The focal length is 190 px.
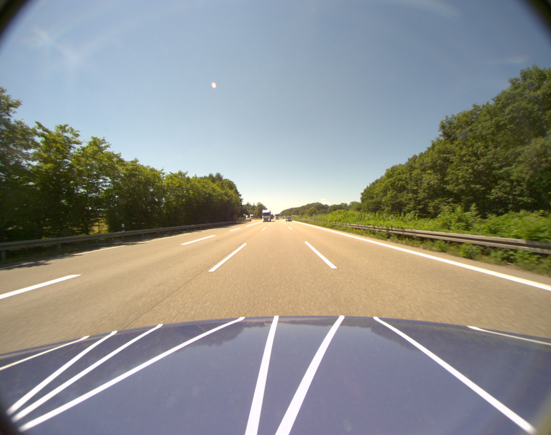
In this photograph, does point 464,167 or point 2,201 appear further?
point 464,167

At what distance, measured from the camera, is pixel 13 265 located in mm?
7901

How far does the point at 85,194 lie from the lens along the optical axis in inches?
568

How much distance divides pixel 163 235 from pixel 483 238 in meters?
23.7

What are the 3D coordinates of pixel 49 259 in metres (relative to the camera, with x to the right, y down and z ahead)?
(-10.29, 1.81, 8.78)

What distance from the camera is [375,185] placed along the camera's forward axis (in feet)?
243

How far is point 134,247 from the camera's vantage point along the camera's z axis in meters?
11.8

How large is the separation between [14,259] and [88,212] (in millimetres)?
4876

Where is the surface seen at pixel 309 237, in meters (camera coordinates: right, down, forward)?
(2.56, 1.35, 14.91)

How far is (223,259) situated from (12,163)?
11303 millimetres

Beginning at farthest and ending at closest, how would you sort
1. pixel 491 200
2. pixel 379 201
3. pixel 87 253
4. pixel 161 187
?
pixel 379 201 > pixel 491 200 > pixel 161 187 > pixel 87 253

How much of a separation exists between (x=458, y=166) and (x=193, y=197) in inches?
1658

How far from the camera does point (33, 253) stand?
33.0ft

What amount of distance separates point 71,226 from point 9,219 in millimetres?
3313

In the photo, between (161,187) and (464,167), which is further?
(464,167)

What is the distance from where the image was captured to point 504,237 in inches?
240

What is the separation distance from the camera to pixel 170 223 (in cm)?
2433

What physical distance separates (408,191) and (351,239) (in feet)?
176

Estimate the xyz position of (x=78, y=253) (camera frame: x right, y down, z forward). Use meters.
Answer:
(-10.36, 1.79, 10.15)

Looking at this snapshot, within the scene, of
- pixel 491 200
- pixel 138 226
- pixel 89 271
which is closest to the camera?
pixel 89 271

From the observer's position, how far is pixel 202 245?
38.9 feet

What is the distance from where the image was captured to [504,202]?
26132mm

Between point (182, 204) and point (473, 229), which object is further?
point (182, 204)
